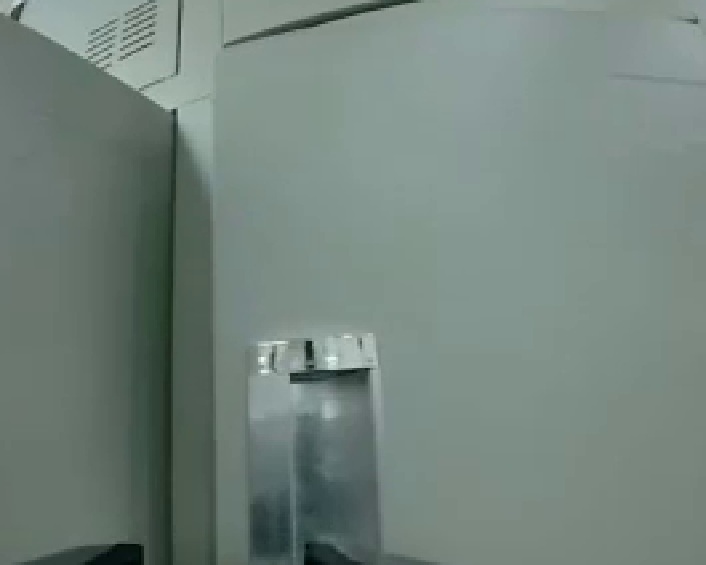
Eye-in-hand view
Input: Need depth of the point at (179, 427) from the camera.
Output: approx. 147 mm
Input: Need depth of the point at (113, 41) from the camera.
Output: approx. 243 mm
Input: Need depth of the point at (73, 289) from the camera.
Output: approx. 126 mm
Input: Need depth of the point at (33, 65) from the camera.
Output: approx. 128 mm
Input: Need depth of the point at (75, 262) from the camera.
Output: approx. 129 mm
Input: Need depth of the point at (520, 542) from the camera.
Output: approx. 131 mm
